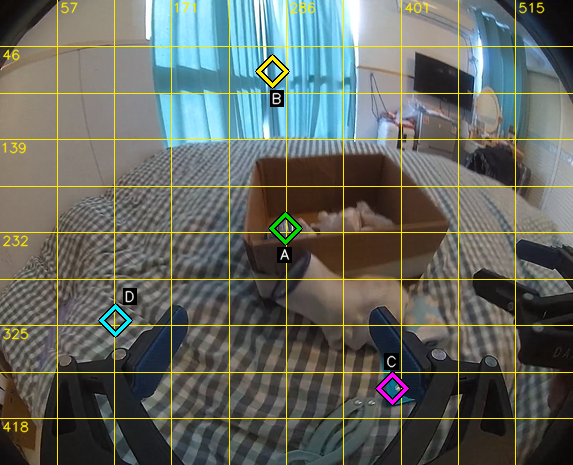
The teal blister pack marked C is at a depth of 0.150 meters.
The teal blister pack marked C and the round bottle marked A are 0.215 meters apart.
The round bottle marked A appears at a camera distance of 0.267 meters.
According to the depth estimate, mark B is 1.720 meters from the camera.
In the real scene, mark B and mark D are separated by 2.398 meters, point to point.
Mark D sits 0.193 meters from the camera.
